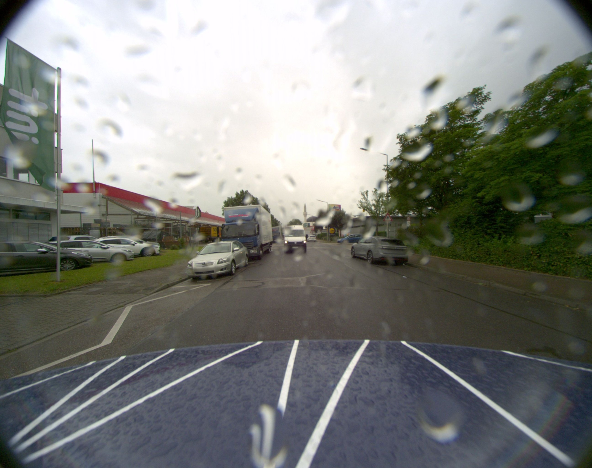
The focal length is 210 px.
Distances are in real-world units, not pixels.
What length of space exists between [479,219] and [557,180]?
2930 mm

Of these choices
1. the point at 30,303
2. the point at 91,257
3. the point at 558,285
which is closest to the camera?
the point at 30,303

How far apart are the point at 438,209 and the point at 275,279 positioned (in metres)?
16.1

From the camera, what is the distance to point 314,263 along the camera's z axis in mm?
12179

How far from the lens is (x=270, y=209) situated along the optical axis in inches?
1749

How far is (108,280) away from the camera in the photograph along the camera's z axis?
7831 mm

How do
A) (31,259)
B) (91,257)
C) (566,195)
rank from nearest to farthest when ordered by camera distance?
(566,195) → (31,259) → (91,257)

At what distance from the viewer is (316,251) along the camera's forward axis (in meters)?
20.0

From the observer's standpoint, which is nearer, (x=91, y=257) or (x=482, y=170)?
(x=482, y=170)

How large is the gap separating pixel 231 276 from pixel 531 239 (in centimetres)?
1163

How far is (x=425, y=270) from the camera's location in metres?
9.83

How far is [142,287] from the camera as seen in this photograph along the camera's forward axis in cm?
721

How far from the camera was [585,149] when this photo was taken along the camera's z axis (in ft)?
21.7

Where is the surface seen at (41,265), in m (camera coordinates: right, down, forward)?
(-10.81, 1.25, 8.81)

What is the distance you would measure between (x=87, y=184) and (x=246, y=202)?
22.2 meters

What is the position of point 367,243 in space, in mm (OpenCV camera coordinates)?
(4206, 443, 12412)

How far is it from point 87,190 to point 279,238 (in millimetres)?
30576

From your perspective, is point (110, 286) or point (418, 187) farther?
point (418, 187)

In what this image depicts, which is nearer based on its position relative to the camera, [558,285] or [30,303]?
[30,303]

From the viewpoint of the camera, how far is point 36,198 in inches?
654

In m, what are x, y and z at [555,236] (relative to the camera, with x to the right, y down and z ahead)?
(8.57, 0.02, 6.89)

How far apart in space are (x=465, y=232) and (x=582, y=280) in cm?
463

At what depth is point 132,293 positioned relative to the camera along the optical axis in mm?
6657
